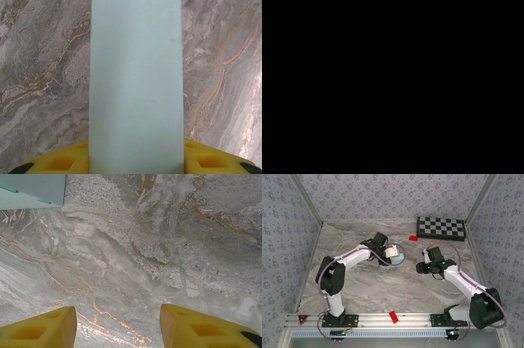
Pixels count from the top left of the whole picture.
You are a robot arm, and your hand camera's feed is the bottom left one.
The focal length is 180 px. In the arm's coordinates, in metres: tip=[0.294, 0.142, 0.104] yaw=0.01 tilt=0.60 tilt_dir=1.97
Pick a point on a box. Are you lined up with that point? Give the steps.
Box: at (15, 178)
Spot straight below the gripper: (140, 291)
Gap right in the image ≈ -0.080 m
Gap up in the image ≈ 0.093 m
Image right, in the arm's axes = (cos(yaw), sin(yaw)) = (cos(0.01), sin(0.01)) = (1.000, 0.010)
Image up, in the arm's axes = (-sin(yaw), cos(yaw)) = (-0.010, 1.000)
Move = gap right × image right + gap up × image up = -0.080 × (1.000, 0.010) + 0.093 × (-0.010, 1.000) = (-0.081, 0.092) m
Target = tip + move = (0.294, 0.142) + (-0.081, 0.092) = (0.213, 0.234) m
Distance to move = √((-0.081)² + 0.092²) = 0.123 m
Lined up (within 0.02 m)? 0.123 ≥ 0.02, so no
